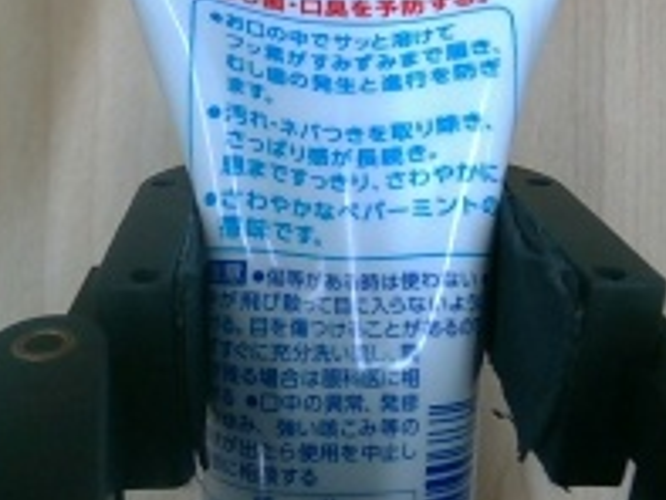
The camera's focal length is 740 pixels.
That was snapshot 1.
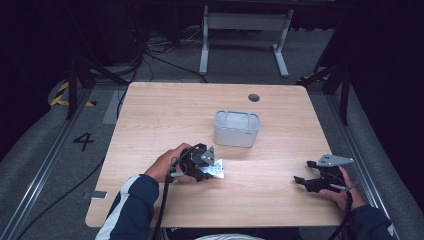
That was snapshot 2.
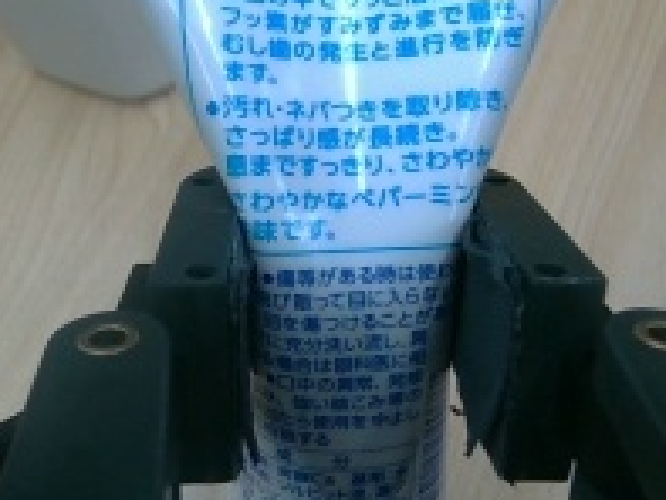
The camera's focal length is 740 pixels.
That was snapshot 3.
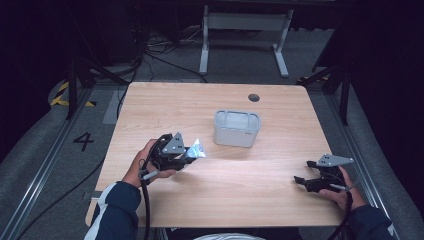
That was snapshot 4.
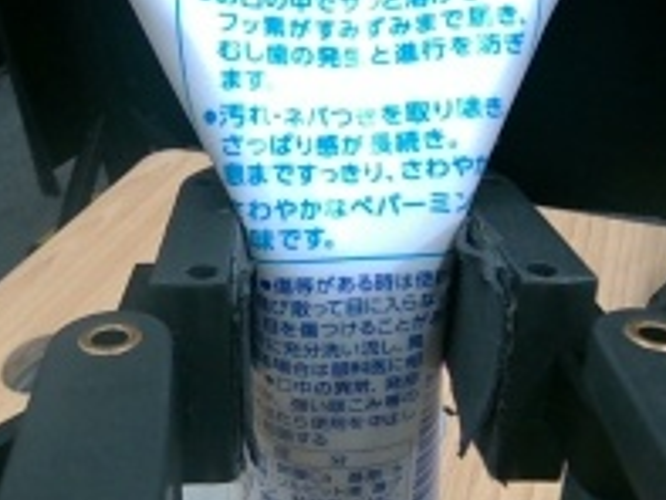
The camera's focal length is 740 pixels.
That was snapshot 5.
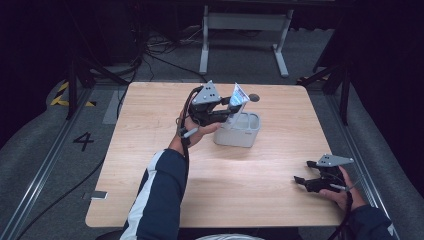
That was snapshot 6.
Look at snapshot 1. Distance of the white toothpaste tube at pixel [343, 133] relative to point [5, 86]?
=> Just about 9.5 centimeters.
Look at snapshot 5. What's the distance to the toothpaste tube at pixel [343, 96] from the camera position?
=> About 8.8 centimeters from the camera.
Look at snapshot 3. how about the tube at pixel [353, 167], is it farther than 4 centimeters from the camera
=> Yes
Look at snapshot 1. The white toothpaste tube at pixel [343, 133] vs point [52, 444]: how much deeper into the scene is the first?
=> 2.8 centimeters, approximately.
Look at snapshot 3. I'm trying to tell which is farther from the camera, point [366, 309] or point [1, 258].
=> Point [1, 258] is farther.
